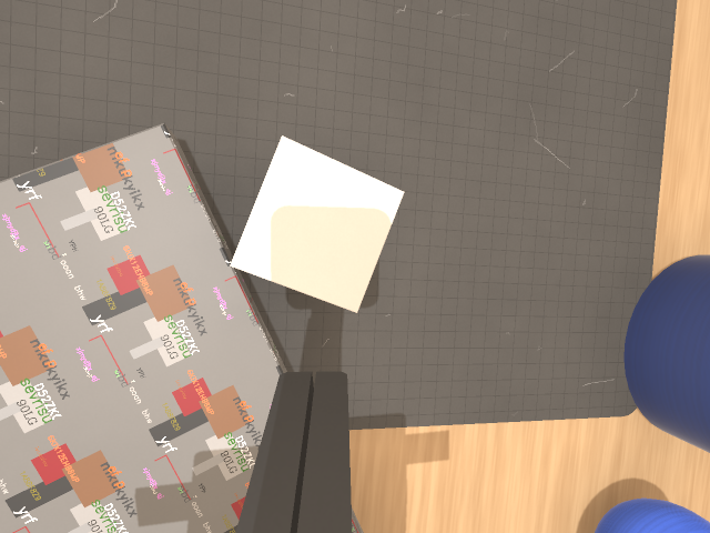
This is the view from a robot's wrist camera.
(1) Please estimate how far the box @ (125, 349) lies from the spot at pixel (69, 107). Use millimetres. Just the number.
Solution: 104
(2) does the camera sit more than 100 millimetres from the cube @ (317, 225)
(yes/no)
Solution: Yes.
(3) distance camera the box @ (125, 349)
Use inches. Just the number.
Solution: 6
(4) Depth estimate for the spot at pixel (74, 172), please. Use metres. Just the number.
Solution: 0.15
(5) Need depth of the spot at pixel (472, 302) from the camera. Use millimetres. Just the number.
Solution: 219
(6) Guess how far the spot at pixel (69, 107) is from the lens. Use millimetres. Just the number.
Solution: 172
